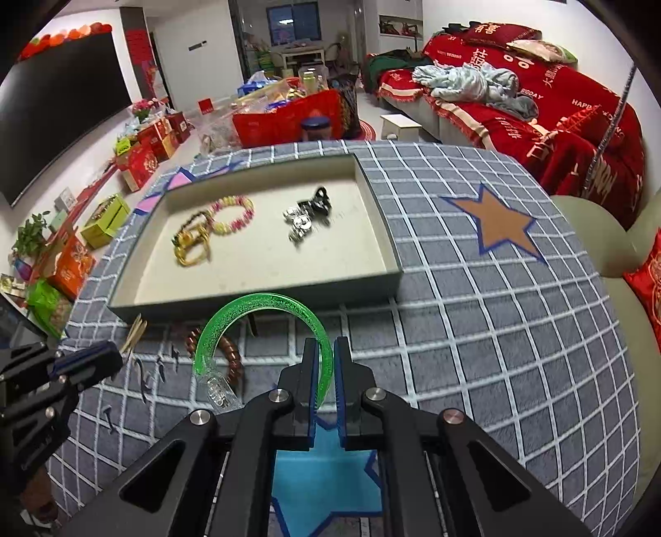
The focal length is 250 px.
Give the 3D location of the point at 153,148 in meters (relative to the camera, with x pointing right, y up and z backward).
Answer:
(-1.655, 1.297, -1.798)

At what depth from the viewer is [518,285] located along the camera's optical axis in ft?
0.68

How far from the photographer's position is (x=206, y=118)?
71.5cm

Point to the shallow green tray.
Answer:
(275, 262)

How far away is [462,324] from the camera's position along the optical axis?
0.634 ft

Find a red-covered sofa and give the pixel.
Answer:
[541,101]

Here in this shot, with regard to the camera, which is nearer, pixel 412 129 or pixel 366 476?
pixel 366 476

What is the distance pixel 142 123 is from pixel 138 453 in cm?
284.0

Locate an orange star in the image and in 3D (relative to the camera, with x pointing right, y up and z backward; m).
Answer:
(502,225), at (0.228, 0.073, -0.261)

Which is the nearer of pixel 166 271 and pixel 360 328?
pixel 360 328

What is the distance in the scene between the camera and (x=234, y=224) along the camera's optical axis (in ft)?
0.92

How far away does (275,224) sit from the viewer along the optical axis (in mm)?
281

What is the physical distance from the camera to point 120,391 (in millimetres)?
173

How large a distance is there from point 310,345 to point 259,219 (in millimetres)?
219

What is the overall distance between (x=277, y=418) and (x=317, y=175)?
0.32 metres

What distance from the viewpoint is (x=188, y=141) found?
85.58 inches

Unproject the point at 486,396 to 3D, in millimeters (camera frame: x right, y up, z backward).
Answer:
(127, -89, -154)

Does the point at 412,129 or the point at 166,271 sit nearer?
the point at 166,271

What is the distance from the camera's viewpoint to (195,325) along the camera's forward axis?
214 millimetres

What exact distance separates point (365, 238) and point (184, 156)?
94.43 inches

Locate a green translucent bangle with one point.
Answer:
(264, 330)
